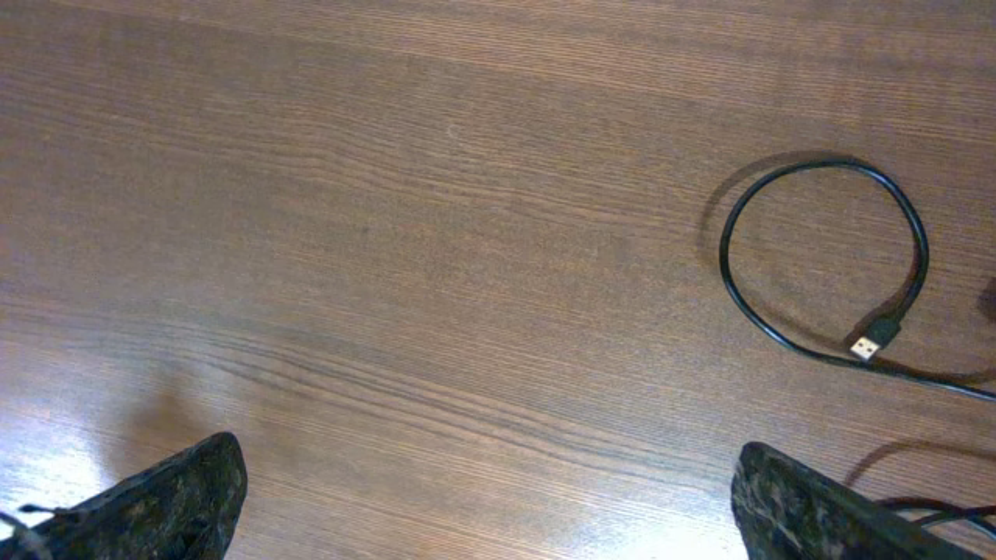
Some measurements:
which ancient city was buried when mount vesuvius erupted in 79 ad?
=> pompeii was buried by the eruption, along with nearby towns like herculaneum.
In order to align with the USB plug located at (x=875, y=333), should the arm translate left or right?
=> right
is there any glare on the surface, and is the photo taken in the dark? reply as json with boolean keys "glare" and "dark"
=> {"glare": true, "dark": false}
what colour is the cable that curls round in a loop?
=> black
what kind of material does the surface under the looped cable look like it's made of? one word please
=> wood
